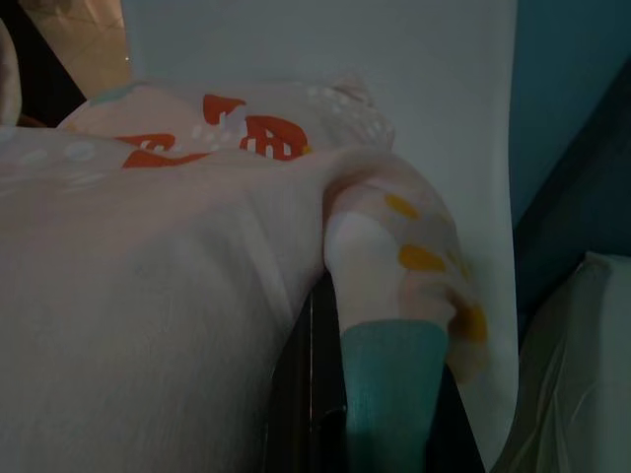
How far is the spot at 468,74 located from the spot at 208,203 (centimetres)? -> Roughly 37 centimetres.
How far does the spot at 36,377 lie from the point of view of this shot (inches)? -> Roughly 3 inches.
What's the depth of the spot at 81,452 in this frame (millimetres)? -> Roughly 63 millimetres.
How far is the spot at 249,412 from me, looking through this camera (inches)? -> Roughly 3 inches.
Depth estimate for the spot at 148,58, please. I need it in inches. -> Roughly 16 inches.
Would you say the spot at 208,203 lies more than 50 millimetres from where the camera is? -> Yes.
